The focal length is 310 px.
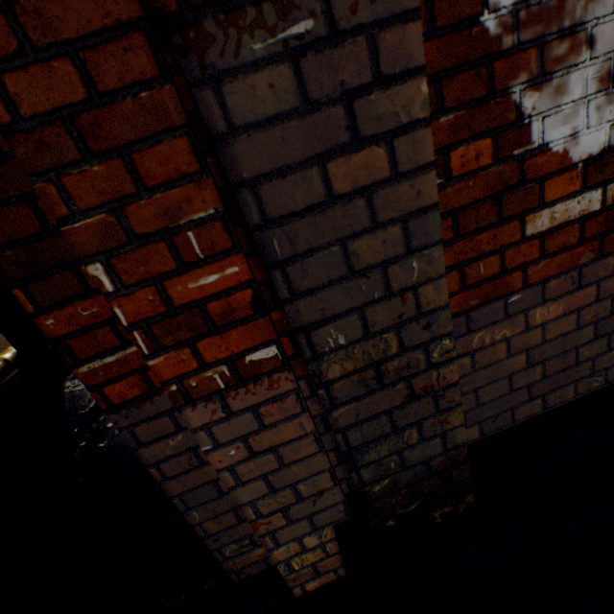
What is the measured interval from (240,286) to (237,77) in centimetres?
45

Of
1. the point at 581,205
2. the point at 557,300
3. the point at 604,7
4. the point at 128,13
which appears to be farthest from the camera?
the point at 557,300

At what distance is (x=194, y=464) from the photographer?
3.87 ft

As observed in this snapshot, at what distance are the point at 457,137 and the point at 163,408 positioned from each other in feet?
4.18

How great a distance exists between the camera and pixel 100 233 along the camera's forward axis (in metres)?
0.71

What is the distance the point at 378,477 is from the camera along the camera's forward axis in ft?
3.45

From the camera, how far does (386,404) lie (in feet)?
3.09

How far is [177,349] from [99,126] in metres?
0.54

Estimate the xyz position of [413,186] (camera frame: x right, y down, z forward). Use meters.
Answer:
(0.25, -0.28, 0.71)

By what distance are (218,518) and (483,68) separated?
1.83m

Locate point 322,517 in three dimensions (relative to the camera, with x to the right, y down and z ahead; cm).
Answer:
(6, 82, 119)

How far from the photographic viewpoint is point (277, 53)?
570 millimetres

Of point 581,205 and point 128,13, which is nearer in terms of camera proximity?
point 128,13

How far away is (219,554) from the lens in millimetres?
1375

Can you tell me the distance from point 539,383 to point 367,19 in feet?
4.73

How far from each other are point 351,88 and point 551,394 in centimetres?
149

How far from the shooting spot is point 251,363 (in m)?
0.90

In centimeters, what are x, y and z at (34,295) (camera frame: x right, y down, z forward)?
(-77, -3, 87)

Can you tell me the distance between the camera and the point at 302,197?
673 millimetres

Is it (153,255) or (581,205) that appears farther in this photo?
(581,205)

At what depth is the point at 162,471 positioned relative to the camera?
1.16 metres

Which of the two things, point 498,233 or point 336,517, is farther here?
point 336,517

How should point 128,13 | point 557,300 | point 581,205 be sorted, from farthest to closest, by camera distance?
point 557,300 → point 581,205 → point 128,13
